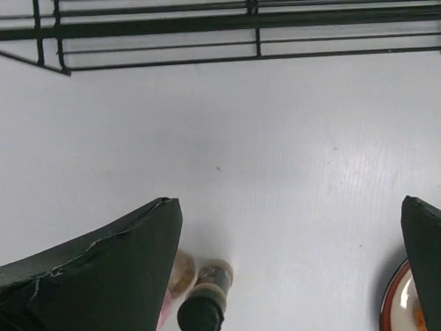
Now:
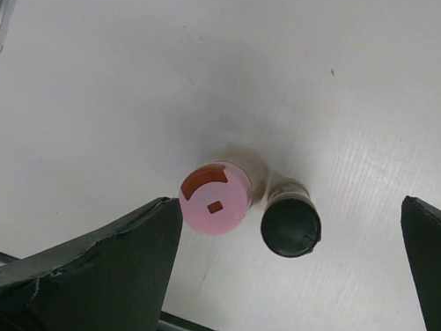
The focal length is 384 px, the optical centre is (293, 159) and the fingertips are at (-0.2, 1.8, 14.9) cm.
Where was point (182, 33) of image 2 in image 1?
[92, 174]
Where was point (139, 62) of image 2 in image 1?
[66, 205]
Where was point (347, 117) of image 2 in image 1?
[241, 198]
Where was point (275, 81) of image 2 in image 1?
[176, 188]
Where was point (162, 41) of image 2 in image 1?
[78, 184]
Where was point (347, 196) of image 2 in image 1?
[261, 259]
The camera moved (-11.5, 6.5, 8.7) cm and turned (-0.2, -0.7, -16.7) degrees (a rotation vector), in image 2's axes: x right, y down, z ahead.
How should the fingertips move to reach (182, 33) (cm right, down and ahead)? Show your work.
In image 1: (92, 174)
Lens distortion: small
Without the rotation = (92, 174) rotated by (0.2, 0.7, 16.7) degrees = (102, 115)
Parallax in y = 115 - 33 = 82 px
Pixels from centre = 115 - 159 = -44 px
Depth = (focal length · move down - pixels from centre · move ahead) / parallax = (384 · 6.5 - (-44) · 8.7) / 82 = (2496 - (-382.8)) / 82 = 2878.8 / 82 = 35.1 cm
Right of the camera ≈ -10.3 cm
Down from the camera ≈ -11.6 cm
From the fingertips = (right, down, depth) - fingertips = (-10.3, -11.6, 35.1) - (-0.2, 1.8, 14.9) = (-10.1, -13.4, 20.2) cm
Would closing now pinch that exact spot? no
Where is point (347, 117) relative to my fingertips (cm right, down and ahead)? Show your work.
In image 1: (241, 198)
Lens distortion: small
Without the rotation = (241, 198) rotated by (0.2, 0.7, 16.7) degrees = (237, 181)
Parallax in x = 237 - 347 = -110 px
Pixels from centre = 237 - 293 = -56 px
Depth = (focal length · move right - pixels from centre · move ahead) / parallax = (384 · (-11.5) - (-56) · 8.7) / (-110) = (-4416 - (-487.2)) / (-110) = -3928.8 / (-110) = 35.7 cm
Right of the camera = (x - centre x) · depth / focal length = (347 - 293) · 35.7 / 384 = 5.0 cm
Down from the camera = (y - centre y) · depth / focal length = (117 - 159) · 35.7 / 384 = -3.9 cm
From the fingertips = (right, down, depth) - fingertips = (5.0, -3.9, 35.7) - (-0.2, 1.8, 14.9) = (5.2, -5.7, 20.8) cm
Would closing now pinch that exact spot? no
